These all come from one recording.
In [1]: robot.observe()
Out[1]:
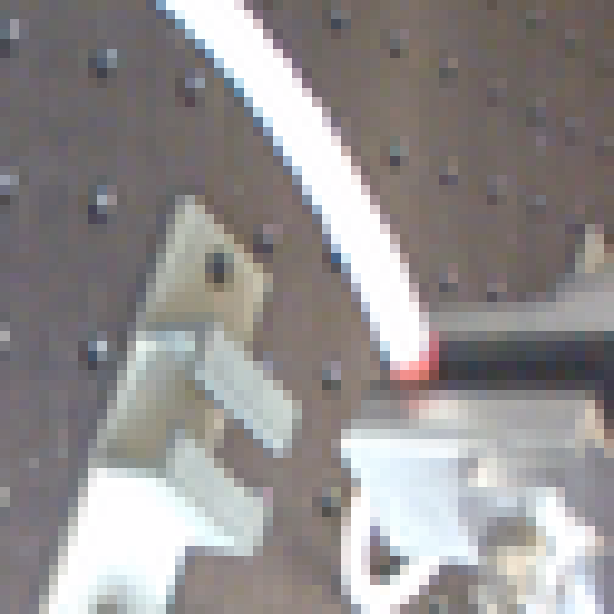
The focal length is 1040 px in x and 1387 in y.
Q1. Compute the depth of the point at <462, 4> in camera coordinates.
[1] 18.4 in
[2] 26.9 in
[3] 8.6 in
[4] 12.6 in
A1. [4] 12.6 in

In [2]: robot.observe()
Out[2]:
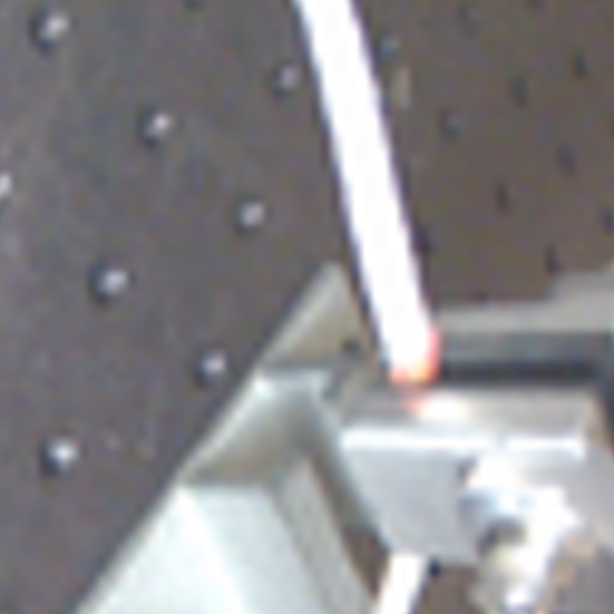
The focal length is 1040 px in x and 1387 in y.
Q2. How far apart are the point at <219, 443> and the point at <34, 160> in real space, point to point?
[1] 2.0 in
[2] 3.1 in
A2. [1] 2.0 in

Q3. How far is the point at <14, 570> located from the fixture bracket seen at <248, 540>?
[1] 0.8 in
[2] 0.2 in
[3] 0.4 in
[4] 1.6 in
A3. [4] 1.6 in

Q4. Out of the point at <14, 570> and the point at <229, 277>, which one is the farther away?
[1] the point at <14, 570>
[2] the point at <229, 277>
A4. [2] the point at <229, 277>

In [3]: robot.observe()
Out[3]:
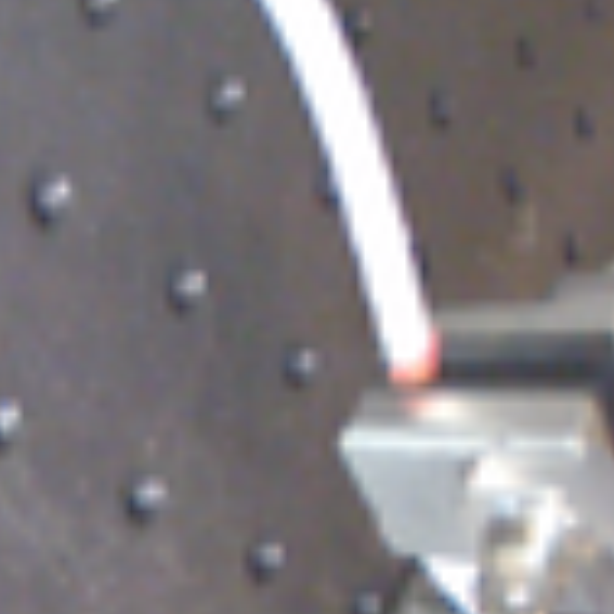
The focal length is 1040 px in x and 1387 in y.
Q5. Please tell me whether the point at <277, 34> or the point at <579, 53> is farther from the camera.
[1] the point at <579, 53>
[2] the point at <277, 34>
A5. [1] the point at <579, 53>

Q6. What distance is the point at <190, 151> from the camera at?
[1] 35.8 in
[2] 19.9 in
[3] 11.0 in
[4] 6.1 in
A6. [4] 6.1 in

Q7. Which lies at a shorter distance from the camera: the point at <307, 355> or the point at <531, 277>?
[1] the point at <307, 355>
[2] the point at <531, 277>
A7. [1] the point at <307, 355>

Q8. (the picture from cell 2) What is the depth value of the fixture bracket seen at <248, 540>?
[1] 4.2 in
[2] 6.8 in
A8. [2] 6.8 in

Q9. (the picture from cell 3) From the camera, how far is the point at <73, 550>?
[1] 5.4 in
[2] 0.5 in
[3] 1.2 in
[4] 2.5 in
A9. [1] 5.4 in

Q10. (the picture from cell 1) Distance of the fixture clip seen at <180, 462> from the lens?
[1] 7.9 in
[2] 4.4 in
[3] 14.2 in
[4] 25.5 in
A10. [1] 7.9 in

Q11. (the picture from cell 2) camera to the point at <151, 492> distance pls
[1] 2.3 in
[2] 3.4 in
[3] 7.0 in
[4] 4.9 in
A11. [3] 7.0 in

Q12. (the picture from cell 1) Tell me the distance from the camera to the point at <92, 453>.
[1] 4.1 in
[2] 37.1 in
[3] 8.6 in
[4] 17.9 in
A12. [3] 8.6 in

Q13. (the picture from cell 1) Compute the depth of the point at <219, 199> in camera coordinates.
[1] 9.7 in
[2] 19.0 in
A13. [1] 9.7 in

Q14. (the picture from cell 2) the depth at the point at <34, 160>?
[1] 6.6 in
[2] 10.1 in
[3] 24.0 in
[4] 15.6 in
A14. [1] 6.6 in

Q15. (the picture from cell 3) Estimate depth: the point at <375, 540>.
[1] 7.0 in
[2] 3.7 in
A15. [1] 7.0 in

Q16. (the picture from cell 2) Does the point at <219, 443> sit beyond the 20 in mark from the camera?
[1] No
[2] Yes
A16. [1] No

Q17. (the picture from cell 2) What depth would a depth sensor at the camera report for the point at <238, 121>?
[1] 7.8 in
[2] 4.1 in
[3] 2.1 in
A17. [1] 7.8 in

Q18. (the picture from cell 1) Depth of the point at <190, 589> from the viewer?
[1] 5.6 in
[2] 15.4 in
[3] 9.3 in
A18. [3] 9.3 in

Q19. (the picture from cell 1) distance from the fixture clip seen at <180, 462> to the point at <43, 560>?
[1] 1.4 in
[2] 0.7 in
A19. [1] 1.4 in

